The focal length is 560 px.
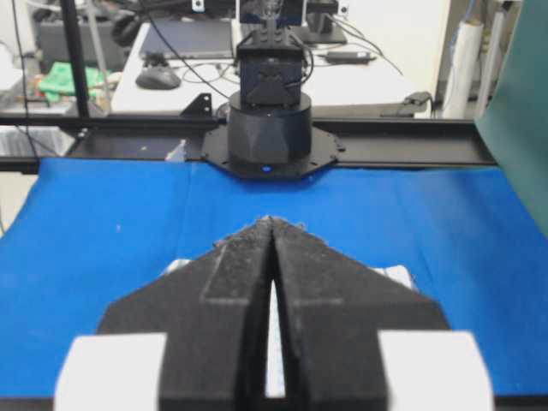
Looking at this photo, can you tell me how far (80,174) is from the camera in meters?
0.756

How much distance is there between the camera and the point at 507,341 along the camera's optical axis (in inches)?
3.13

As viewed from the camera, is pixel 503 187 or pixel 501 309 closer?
pixel 501 309

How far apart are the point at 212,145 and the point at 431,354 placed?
760 millimetres

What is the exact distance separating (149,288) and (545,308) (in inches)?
21.97

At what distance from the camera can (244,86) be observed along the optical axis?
725 mm

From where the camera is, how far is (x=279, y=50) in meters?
0.693

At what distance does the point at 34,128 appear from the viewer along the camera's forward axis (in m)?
0.906

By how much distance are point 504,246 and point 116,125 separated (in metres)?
0.609

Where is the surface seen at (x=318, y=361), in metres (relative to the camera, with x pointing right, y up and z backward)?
(0.007, -0.021, -0.079)

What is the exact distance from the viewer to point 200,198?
718 mm

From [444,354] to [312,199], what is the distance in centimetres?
64.9

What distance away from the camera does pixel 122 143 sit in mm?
857

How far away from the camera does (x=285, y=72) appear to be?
0.711 meters

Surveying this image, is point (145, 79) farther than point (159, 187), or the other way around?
point (145, 79)

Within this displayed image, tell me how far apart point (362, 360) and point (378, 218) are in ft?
2.049

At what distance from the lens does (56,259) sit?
0.592m

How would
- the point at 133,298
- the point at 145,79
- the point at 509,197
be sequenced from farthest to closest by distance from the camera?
the point at 145,79
the point at 509,197
the point at 133,298

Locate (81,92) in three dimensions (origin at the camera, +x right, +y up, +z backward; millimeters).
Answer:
(-317, 202, -934)

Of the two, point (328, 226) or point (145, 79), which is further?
point (145, 79)

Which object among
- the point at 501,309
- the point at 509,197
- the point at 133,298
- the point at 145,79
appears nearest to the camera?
the point at 133,298

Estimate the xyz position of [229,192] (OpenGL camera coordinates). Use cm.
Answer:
(-5.4, 2.8, -73.5)
